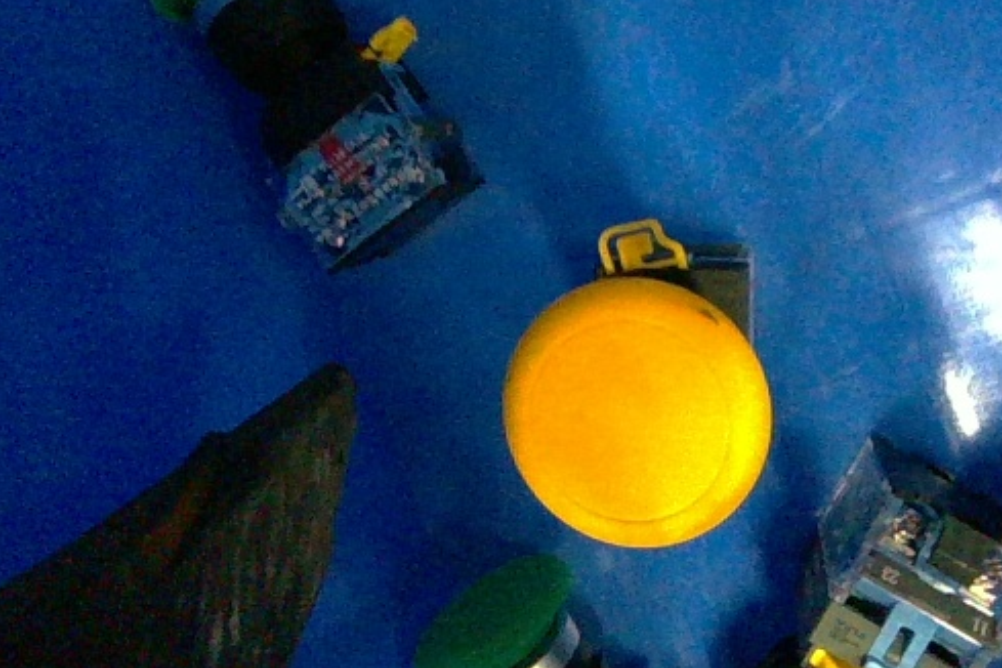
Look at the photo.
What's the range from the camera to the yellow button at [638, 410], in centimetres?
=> Roughly 10.8 centimetres.
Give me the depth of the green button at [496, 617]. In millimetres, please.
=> Roughly 172 millimetres.
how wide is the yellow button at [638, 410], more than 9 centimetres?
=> No.
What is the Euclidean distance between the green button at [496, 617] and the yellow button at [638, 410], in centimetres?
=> Roughly 9.2 centimetres.
